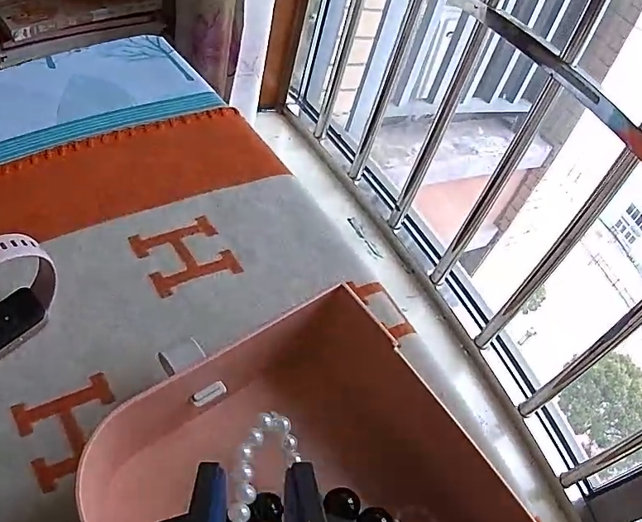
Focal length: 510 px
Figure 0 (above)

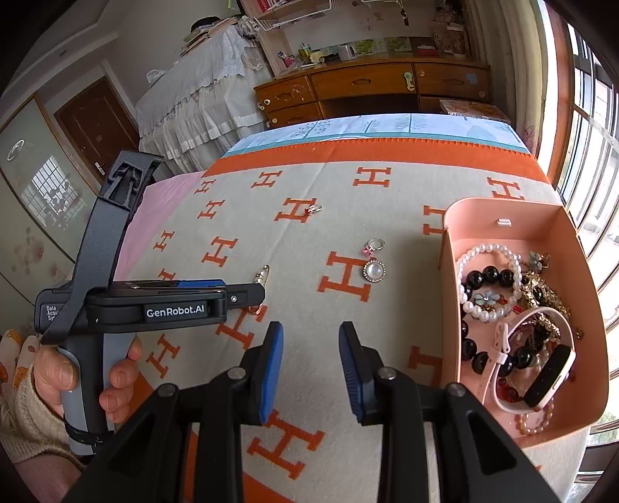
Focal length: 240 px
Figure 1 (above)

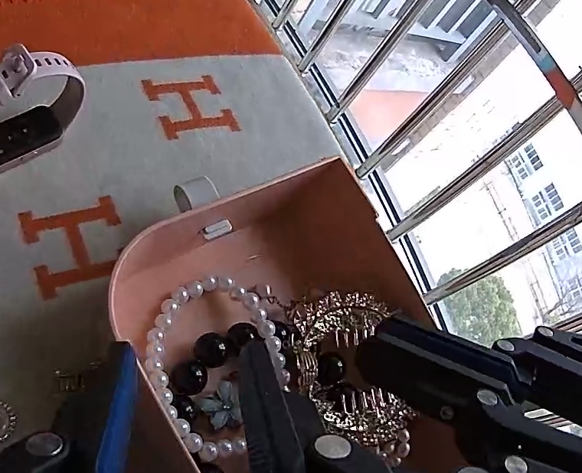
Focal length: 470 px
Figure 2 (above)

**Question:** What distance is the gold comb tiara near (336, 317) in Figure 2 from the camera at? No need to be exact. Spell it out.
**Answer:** Two hundred twenty-one millimetres

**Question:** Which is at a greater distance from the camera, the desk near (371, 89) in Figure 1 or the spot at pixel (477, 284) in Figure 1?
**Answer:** The desk near (371, 89) in Figure 1

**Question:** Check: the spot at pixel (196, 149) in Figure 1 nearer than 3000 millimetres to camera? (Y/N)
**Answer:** Y

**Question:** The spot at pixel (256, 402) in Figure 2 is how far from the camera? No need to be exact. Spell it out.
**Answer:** Ninety-five millimetres

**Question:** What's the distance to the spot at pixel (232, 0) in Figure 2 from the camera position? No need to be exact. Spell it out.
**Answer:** Three hundred twenty-three millimetres

